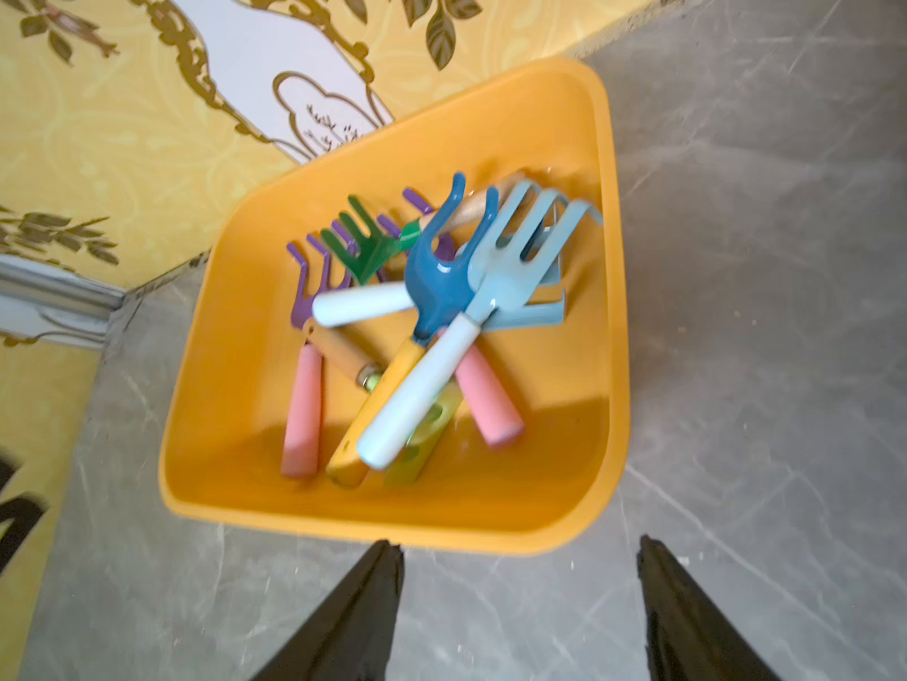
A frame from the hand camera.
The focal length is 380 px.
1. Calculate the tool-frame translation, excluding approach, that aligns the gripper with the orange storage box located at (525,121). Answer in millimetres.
It's 12mm to the right and 97mm up in the gripper's frame.
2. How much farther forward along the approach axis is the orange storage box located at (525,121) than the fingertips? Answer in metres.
Around 0.241m to go.
